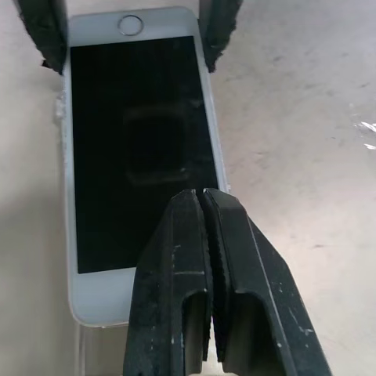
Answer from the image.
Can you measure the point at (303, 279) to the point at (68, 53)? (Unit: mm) roughly 119 mm
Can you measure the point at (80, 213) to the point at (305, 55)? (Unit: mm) roughly 116 mm
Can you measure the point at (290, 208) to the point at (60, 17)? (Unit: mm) roughly 109 mm
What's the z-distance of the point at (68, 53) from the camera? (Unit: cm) Somewhere near 11.4 cm.
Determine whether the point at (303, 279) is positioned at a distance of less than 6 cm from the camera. no
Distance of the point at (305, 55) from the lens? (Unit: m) 0.138 m, roughly.
